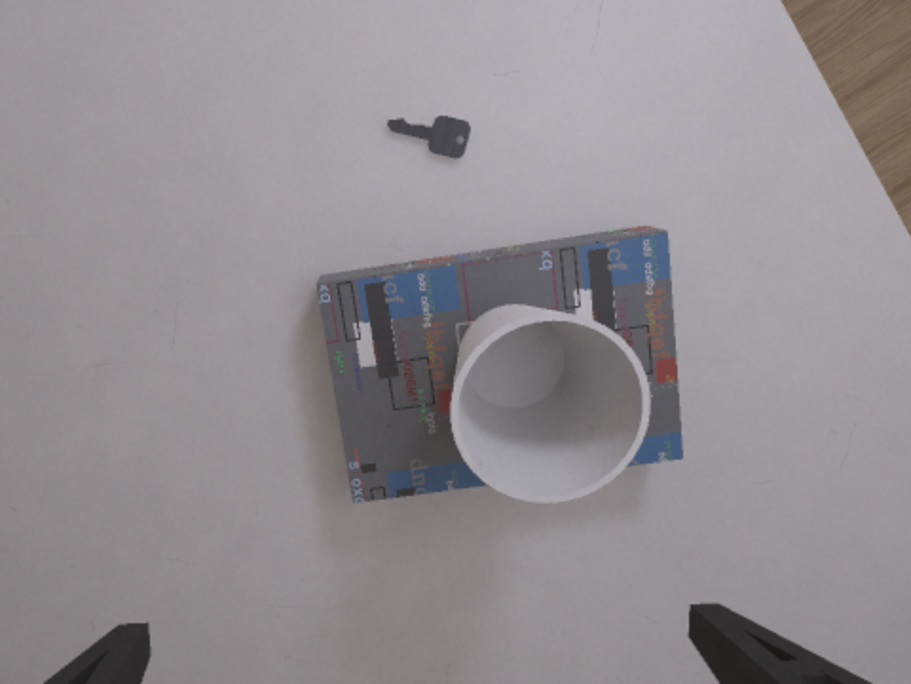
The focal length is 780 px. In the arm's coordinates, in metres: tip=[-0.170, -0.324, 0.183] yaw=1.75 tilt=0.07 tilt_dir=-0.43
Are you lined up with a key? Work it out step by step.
Key: pixel (437, 133)
Going straight down, the gripper lands at: (389, 312)
Error right in the picture ≈ 0.027 m
Error up in the picture ≈ 0.086 m
Picture right, in the arm's axes = (cos(yaw), sin(yaw)) = (cos(1.75), sin(1.75)) = (-0.178, 0.984)
Picture up, in the arm's axes = (-sin(yaw), cos(yaw)) = (-0.984, -0.178)
Move = error right * picture right + error up * picture up = 0.027 * (-0.178, 0.984) + 0.086 * (-0.984, -0.178) = (-0.089, 0.011) m
Goal = tip + move = (-0.170, -0.324) + (-0.089, 0.011) = (-0.259, -0.313) m
Distance to move = sqrt((-0.089)^2 + 0.011^2) = 0.090 m
Lined up (within 0.02 m)? 0.090 >= 0.02, so no
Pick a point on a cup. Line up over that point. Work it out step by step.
Cup: pixel (547, 403)
Going straight down, the gripper lands at: (389, 312)
Error right in the picture ≈ 0.077 m
Error up in the picture ≈ -0.045 m
Picture right, in the arm's axes = (cos(yaw), sin(yaw)) = (cos(1.75), sin(1.75)) = (-0.178, 0.984)
Picture up, in the arm's axes = (-sin(yaw), cos(yaw)) = (-0.984, -0.178)
Move = error right * picture right + error up * picture up = 0.077 * (-0.178, 0.984) + (-0.045) * (-0.984, -0.178) = (0.031, 0.084) m
Goal = tip + move = (-0.170, -0.324) + (0.031, 0.084) = (-0.139, -0.240) m
Distance to move = sqrt(0.031^2 + 0.084^2) = 0.090 m
Lined up before the move (within 0.02 m)? 0.090 >= 0.02, so no
